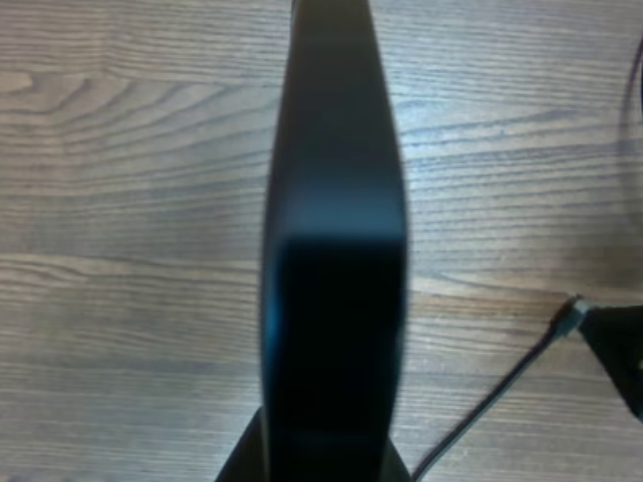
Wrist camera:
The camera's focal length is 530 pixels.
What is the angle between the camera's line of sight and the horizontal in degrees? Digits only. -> 83
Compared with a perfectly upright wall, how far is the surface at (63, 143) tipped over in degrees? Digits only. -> 90
